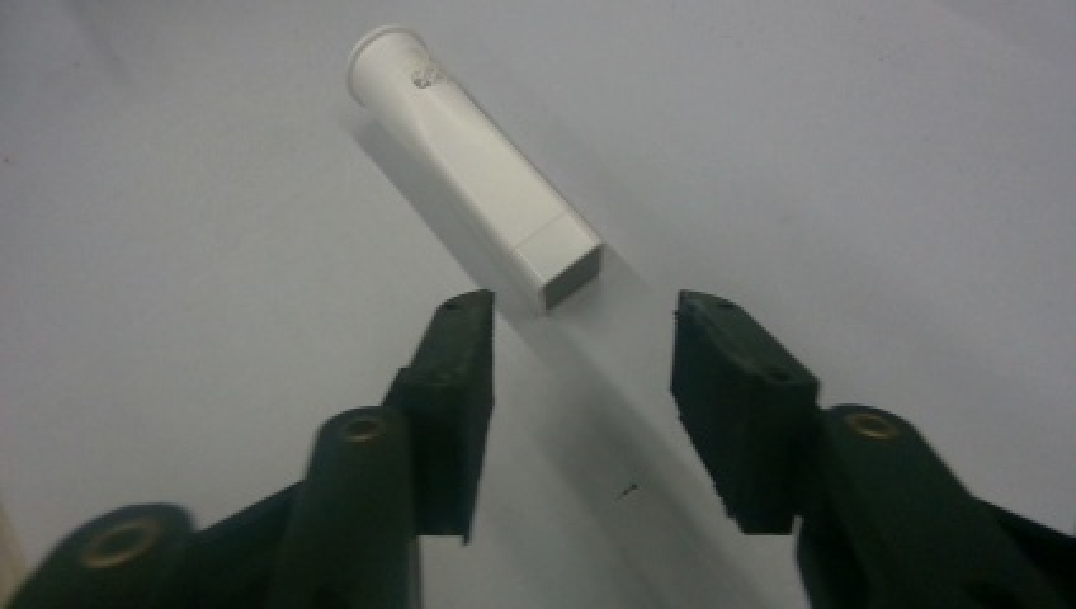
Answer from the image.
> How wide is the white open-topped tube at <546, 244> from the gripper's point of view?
0.020 metres.
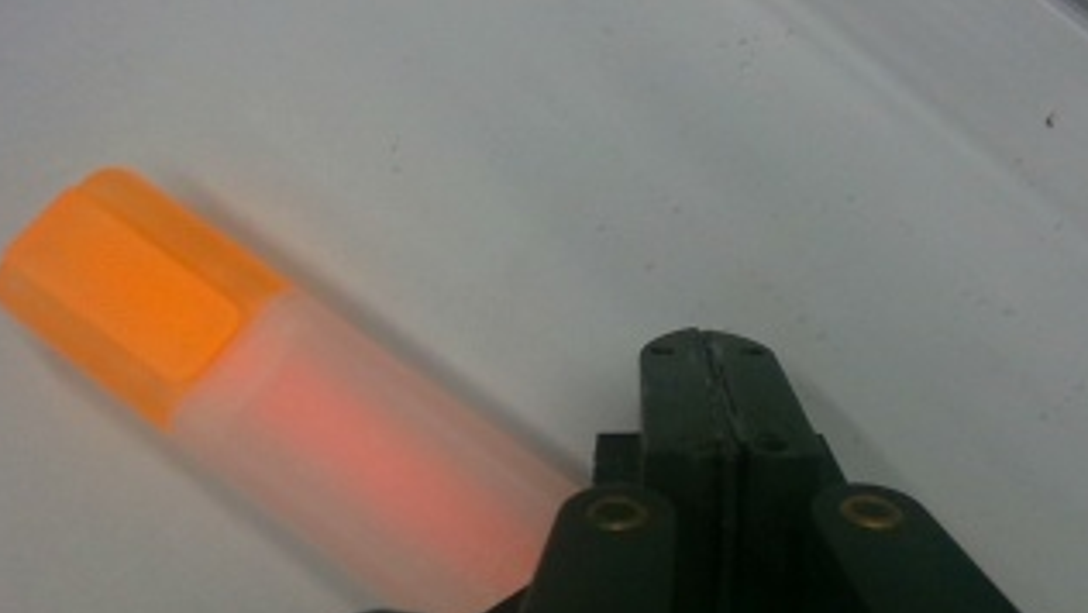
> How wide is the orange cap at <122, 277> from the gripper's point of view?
0.031 metres.
